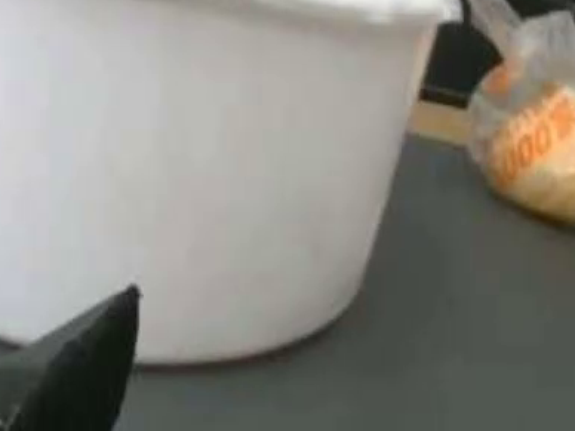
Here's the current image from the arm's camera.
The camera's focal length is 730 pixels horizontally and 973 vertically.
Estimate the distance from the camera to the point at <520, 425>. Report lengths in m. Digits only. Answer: 0.247
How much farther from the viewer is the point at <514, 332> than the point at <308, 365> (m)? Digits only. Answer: 0.049
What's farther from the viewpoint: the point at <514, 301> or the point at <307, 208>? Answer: point at <514, 301>
